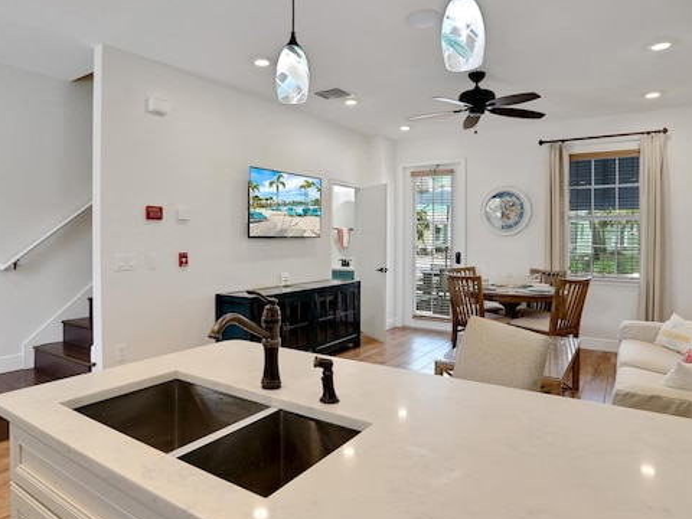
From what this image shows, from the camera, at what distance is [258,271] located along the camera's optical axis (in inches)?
192

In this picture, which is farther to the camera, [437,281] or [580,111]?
[437,281]

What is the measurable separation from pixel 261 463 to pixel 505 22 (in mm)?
3183

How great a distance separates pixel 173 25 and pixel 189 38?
223mm

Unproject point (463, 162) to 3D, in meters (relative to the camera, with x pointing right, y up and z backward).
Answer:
(1.61, 1.35, -6.60)

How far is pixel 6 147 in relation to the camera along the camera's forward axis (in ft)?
12.4

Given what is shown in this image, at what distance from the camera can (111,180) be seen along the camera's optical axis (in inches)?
136

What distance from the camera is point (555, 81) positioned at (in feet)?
14.7

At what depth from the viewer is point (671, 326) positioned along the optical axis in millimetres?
4019

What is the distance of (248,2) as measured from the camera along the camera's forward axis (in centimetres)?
284

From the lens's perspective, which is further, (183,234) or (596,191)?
(596,191)

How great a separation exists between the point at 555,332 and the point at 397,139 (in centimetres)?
367

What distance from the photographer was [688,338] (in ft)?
12.6

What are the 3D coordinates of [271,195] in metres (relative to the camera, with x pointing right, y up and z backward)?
(-0.80, 0.68, -4.93)

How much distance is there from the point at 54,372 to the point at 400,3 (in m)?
3.87

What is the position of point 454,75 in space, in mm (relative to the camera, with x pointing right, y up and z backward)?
(963, 1645, -4227)

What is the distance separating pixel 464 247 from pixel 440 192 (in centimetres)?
89

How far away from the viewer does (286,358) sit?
5.78ft

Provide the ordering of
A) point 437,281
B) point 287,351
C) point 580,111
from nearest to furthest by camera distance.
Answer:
1. point 287,351
2. point 580,111
3. point 437,281

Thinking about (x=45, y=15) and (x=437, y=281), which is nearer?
(x=45, y=15)

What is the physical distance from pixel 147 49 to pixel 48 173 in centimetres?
155

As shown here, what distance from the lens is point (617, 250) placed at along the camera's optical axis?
229 inches

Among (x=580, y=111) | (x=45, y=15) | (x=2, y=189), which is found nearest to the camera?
(x=45, y=15)
